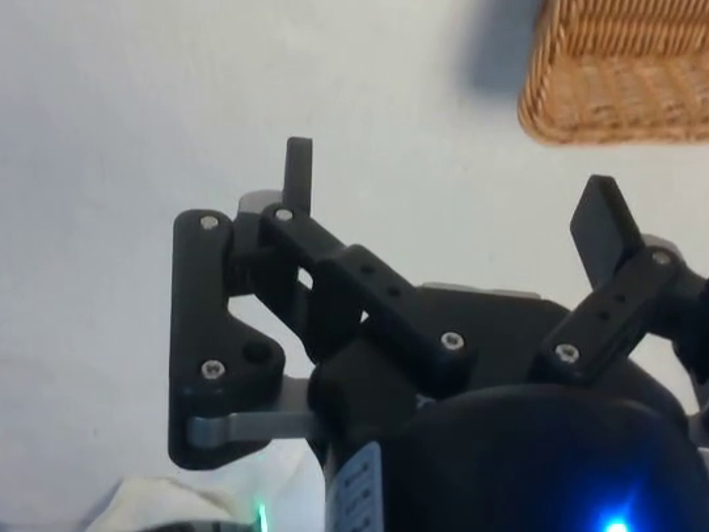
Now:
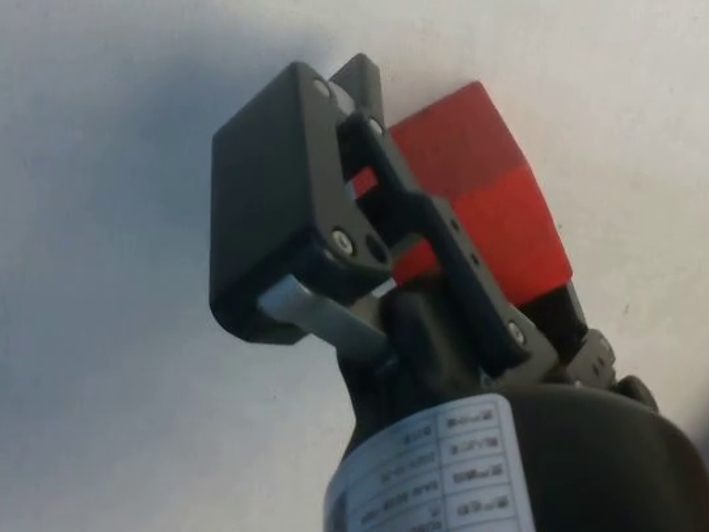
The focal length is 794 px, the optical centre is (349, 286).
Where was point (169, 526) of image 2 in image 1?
[66, 136]
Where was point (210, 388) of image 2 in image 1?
out of view
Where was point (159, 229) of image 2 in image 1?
out of view
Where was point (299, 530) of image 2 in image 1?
[173, 137]
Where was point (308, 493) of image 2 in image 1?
[167, 97]
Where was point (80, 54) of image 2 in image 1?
out of view
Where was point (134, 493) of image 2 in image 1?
[27, 102]
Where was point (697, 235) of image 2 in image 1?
out of view
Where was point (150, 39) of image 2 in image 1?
out of view
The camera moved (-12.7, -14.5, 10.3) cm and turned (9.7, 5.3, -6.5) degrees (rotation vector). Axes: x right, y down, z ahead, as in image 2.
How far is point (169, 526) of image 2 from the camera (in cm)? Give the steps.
Match in image 1: (66, 136)
Lens distortion: small
Corrected for the turn = (66, 136) rotated by (-9.7, -5.3, 6.5) degrees = (-1, 233)
Parallax in y = 233 - 526 = -293 px
Pixels from centre = 233 - 286 = -53 px
Depth = (focal length * move down - pixels from centre * move ahead) / parallax = (794 * (-14.5) - (-53) * 10.3) / (-293) = (-11513 - (-545.9)) / (-293) = -10967.1 / (-293) = 37.4 cm
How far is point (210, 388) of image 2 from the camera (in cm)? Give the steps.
Match in image 1: out of view, so can't triangulate
Depth ~ 32.7 cm
